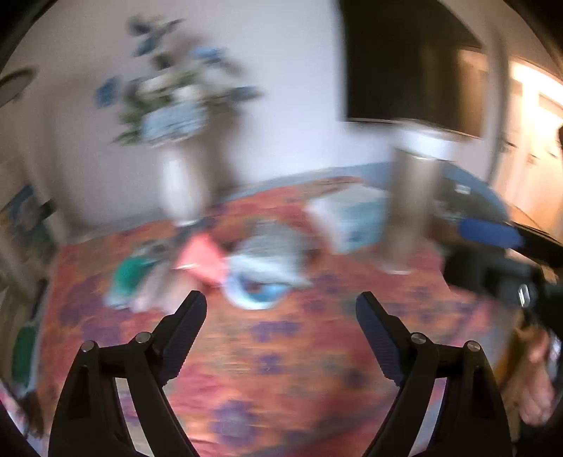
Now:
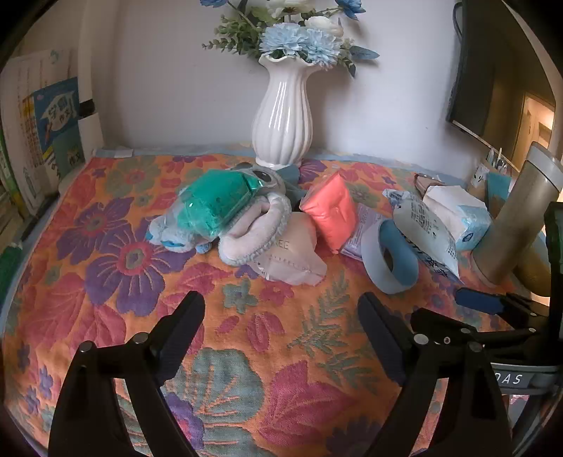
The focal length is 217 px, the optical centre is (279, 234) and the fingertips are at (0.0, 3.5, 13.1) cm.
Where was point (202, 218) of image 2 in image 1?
[124, 288]
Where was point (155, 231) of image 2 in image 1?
[109, 298]
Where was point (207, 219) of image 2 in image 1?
[125, 289]
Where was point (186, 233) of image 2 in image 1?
[122, 297]
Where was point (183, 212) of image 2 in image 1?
[116, 287]
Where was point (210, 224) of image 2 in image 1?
[127, 291]
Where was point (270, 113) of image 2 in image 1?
[169, 182]
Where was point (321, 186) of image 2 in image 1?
[187, 249]
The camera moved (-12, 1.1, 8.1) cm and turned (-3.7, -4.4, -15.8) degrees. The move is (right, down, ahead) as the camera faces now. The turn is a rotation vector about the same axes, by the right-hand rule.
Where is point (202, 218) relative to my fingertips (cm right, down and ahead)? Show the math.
In image 1: (124, 288)
Lens distortion: too large to triangulate
Depth by eye: about 12.2 cm
Right of the camera: about -4.5 cm
Down from the camera: about -1.0 cm
Offset = (right, down, depth) - fingertips = (-4.5, -1.0, 12.2) - (0.0, 3.5, 13.1) = (-4.5, -4.5, -0.9) cm
Between the fingers? no
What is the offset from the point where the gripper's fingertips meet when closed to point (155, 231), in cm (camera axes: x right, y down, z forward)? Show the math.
In image 1: (109, 298)
Lens distortion: too large to triangulate
Depth by eye: about 14.3 cm
Right of the camera: about -9.2 cm
Down from the camera: about -0.2 cm
Offset = (right, down, depth) - fingertips = (-9.2, -0.2, 14.3) - (0.0, 3.5, 13.1) = (-9.2, -3.7, 1.2) cm
Between the fingers? no
